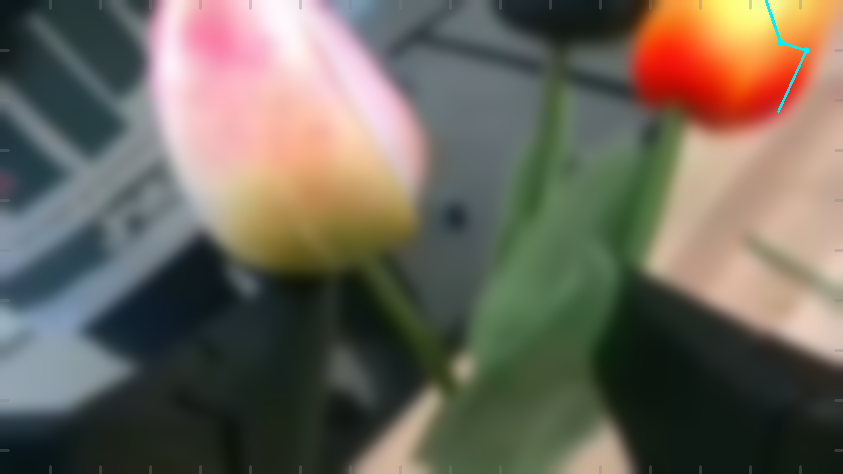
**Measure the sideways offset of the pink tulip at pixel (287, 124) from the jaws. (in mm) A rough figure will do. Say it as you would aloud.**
Left twenty-seven millimetres.

